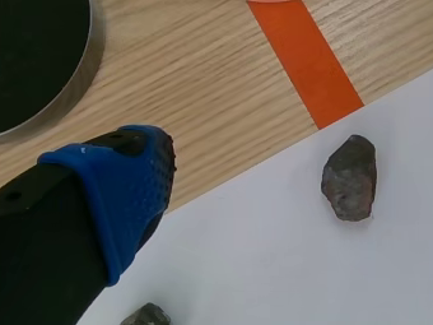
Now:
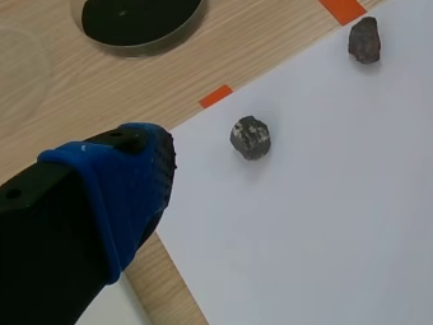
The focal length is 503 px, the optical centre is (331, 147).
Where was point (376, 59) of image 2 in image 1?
[364, 216]
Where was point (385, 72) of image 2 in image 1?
[377, 232]
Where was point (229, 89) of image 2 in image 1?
hidden
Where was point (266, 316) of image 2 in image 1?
out of view
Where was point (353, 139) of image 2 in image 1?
out of view
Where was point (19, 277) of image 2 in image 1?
on the gripper
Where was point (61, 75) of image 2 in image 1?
out of view
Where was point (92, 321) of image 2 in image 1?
out of view
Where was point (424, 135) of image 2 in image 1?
out of view
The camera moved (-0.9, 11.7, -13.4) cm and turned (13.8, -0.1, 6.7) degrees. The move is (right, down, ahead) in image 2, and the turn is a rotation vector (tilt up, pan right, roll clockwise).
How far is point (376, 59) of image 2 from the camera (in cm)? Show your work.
Match in image 1: (364, 216)
Lens distortion: small
Without the rotation = (364, 216) rotated by (-13.8, 0.1, -6.7) degrees = (383, 341)
Shift in y = 341 - 59 = 282 px
Pixels from centre = 341 - 147 = 194 px
Depth = (focal length * move down - pixels from centre * move ahead) / shift = (503 * 11.7 - 194 * (-13.4)) / 282 = (5885.1 - (-2599.6)) / 282 = 8484.7 / 282 = 30.1 cm
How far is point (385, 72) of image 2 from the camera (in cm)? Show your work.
Match in image 1: (377, 232)
Lens distortion: small
Without the rotation = (377, 232) rotated by (-13.8, 0.1, -6.7) degrees = (399, 358)
Shift in y = 358 - 72 = 286 px
Pixels from centre = 358 - 147 = 211 px
Depth = (focal length * move down - pixels from centre * move ahead) / shift = (503 * 11.7 - 211 * (-13.4)) / 286 = (5885.1 - (-2827.4)) / 286 = 8712.5 / 286 = 30.5 cm
